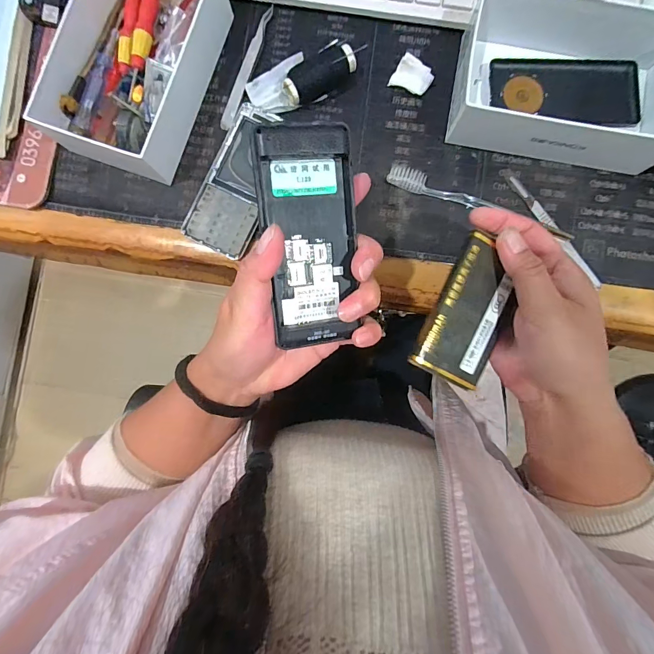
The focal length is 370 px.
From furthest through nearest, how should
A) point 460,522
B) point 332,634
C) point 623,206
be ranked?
point 623,206
point 460,522
point 332,634

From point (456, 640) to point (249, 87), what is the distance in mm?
407

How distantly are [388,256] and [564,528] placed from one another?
228 millimetres

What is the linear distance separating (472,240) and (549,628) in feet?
0.683

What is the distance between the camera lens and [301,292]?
0.774 ft

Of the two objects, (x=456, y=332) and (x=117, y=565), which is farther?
(x=456, y=332)

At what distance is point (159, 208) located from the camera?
326mm

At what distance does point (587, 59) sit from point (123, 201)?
0.428 metres

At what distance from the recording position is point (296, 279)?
23.3 cm

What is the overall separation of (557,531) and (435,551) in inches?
2.97

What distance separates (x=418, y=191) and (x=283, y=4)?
0.681 feet

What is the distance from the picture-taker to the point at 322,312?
0.798ft

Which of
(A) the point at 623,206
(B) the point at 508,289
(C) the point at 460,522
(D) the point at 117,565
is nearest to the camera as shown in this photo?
(D) the point at 117,565

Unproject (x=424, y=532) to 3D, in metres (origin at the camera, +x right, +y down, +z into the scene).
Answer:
(0.057, 0.121, 0.221)

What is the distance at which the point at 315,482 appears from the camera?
0.783ft

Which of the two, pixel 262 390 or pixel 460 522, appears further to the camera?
pixel 262 390

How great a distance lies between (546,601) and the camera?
182 mm

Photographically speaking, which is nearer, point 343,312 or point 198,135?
point 343,312

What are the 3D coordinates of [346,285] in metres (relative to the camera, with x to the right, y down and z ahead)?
(0.013, -0.028, 0.244)

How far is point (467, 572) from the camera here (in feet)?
0.652

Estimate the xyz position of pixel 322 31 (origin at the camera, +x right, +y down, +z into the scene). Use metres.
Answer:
(-0.004, -0.268, 0.328)

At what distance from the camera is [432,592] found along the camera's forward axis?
0.195m

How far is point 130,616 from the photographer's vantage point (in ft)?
0.563
